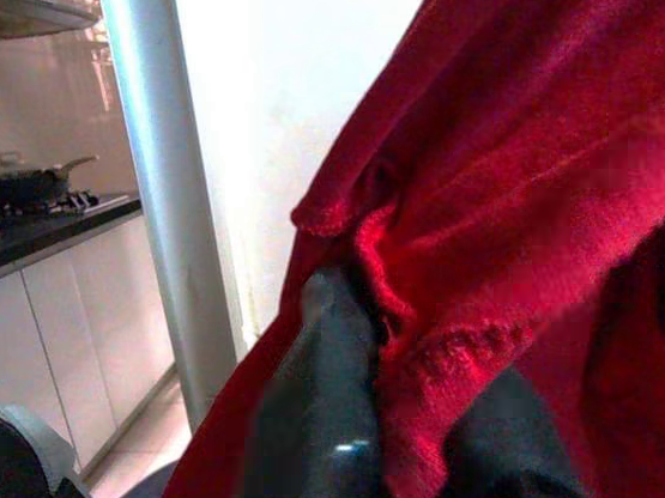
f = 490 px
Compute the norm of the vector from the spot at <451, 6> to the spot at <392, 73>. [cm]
1.3
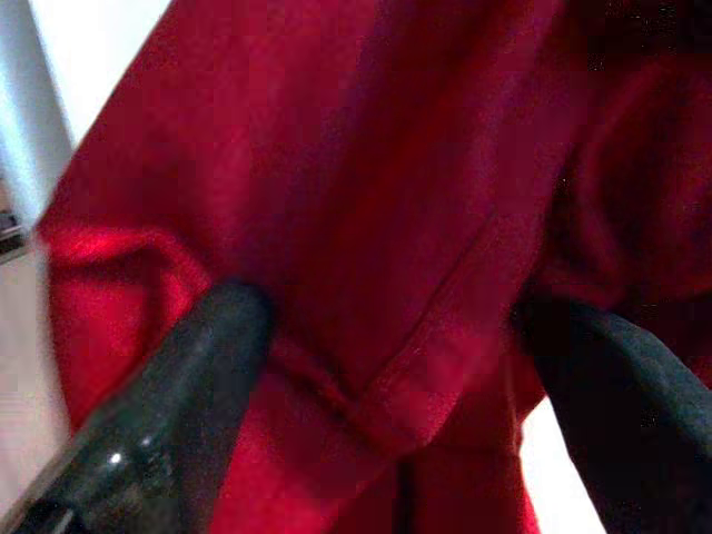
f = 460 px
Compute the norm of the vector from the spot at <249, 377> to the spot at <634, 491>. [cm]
6.4
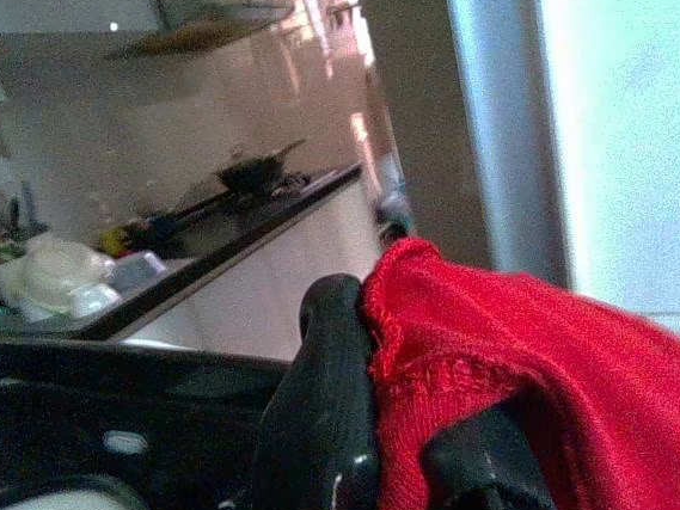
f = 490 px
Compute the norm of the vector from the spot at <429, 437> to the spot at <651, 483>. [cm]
3.5
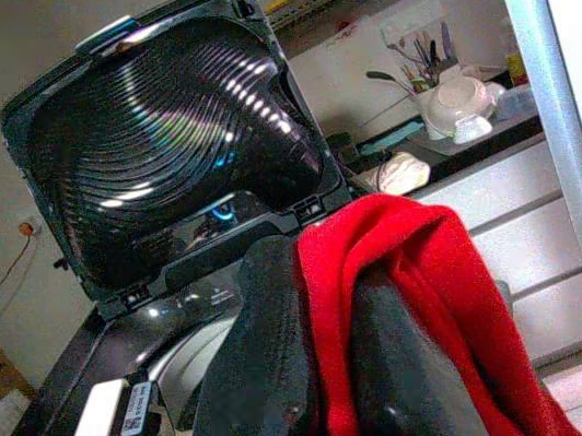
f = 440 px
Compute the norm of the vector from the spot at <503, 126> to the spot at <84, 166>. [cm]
90.4
